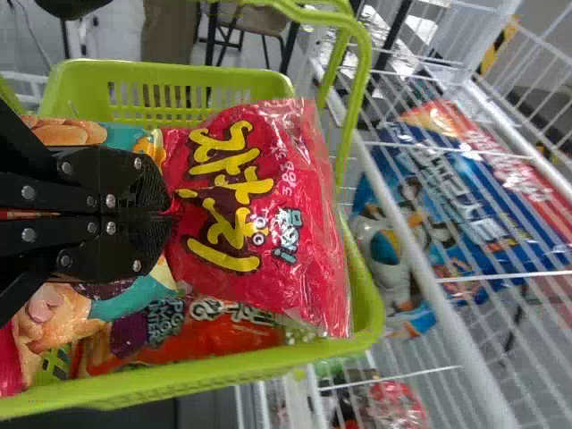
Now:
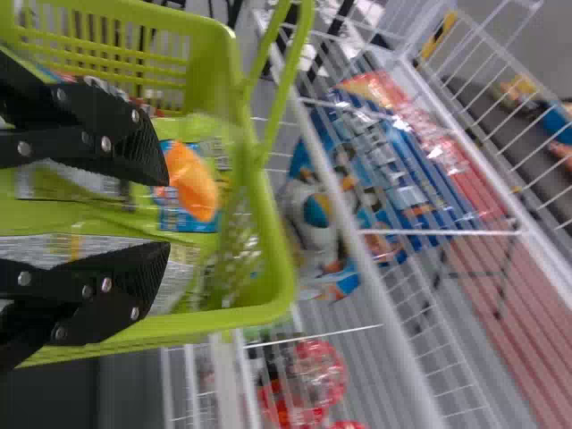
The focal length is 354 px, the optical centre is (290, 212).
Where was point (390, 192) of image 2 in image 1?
[463, 227]
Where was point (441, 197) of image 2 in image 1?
[522, 229]
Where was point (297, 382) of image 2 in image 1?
[374, 426]
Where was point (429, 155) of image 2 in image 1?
[504, 185]
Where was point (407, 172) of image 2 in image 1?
[481, 204]
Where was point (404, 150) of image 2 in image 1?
[476, 181]
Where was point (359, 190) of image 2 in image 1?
[429, 226]
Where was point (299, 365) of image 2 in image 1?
[376, 407]
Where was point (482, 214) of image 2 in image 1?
[570, 246]
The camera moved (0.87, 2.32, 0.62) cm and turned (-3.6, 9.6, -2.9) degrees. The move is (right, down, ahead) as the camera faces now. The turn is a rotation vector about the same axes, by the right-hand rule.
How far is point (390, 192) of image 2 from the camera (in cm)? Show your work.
Same point in image 1: (463, 227)
Lens distortion: small
Corrected for the turn = (463, 227) rotated by (3.6, -9.6, 2.9) degrees = (394, 211)
Disparity in y = 211 − 192 = 19 px
Pixels from centre = 211 − 212 = -1 px
Depth = (focal length × move down − pixels from centre × move ahead) / disparity = (354 × 2.32 − (-1) × 0.62) / 19 = (821.28 − (-0.62)) / 19 = 821.9 / 19 = 43.3 cm
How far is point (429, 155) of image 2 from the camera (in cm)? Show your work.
Same point in image 1: (504, 185)
Lens distortion: small
Corrected for the turn = (504, 185) rotated by (3.6, -9.6, 2.9) degrees = (432, 174)
Disparity in y = 174 − 155 = 19 px
Pixels from centre = 174 − 212 = -38 px
Depth = (focal length × move down − pixels from centre × move ahead) / disparity = (354 × 2.32 − (-38) × 0.62) / 19 = (821.28 − (-23.56)) / 19 = 844.84 / 19 = 44.5 cm
